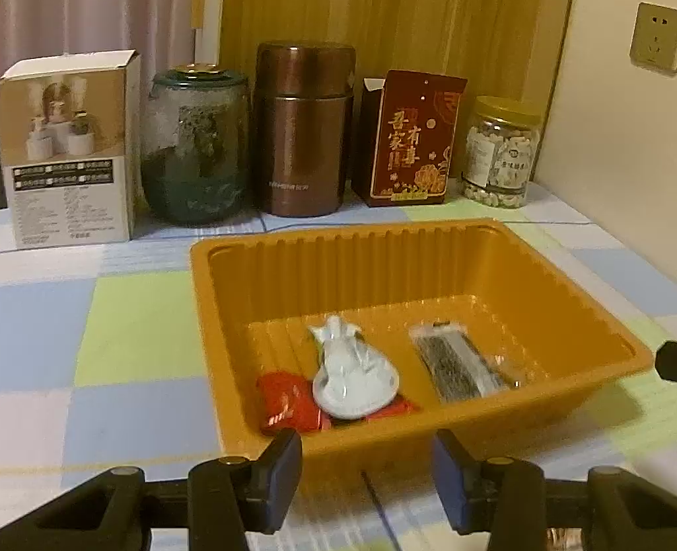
Which would the camera see as farther away: the surface at (66, 267) or the surface at (655, 430)? Answer in a sentence.

Given the surface at (66, 267) and the surface at (655, 430), the farther one from the lens is the surface at (66, 267).

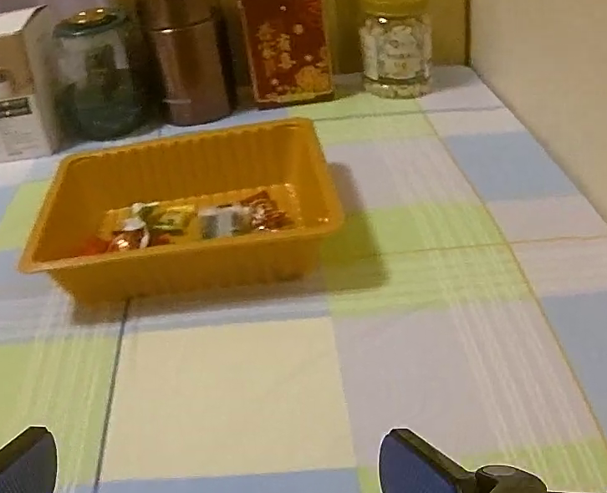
Which would the camera see as farther away: the surface at (45, 235) or the surface at (441, 44)? Answer in a sentence.

Given the surface at (45, 235) and the surface at (441, 44), the farther one from the lens is the surface at (441, 44).

